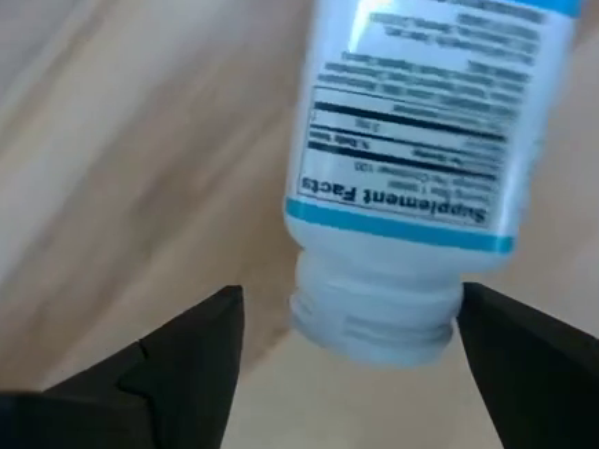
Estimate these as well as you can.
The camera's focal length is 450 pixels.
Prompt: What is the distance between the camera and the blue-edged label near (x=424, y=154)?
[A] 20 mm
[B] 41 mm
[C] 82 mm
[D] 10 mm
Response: C

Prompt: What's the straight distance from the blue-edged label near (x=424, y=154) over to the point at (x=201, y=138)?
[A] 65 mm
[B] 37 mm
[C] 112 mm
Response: A

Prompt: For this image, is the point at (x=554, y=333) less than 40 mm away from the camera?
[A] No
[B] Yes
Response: A

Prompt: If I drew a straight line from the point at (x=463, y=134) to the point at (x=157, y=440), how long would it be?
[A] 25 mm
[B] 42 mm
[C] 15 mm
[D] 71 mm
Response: D

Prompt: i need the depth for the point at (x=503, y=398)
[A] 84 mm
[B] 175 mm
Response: A

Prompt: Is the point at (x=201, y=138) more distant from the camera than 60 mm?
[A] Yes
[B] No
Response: A

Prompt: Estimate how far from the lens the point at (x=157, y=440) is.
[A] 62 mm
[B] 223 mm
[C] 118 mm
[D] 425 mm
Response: A

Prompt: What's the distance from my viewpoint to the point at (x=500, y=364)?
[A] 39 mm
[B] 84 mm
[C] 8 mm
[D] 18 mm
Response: B

